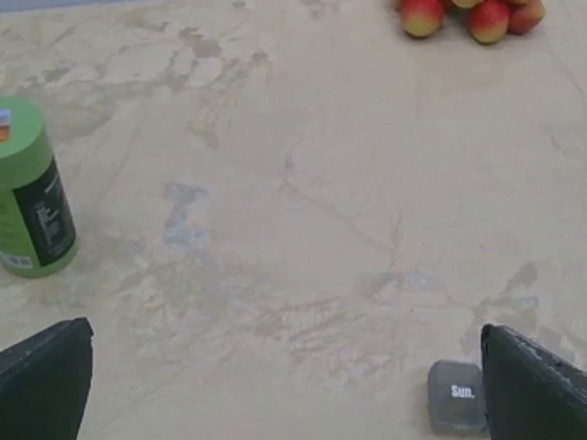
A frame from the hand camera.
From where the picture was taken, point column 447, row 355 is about 406 millimetres away.
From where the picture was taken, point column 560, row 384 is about 104 millimetres away.
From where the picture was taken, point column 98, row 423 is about 367 millimetres away.
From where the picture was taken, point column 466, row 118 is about 548 millimetres away.
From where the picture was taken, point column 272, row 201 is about 477 millimetres away.
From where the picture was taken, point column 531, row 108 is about 562 millimetres away.
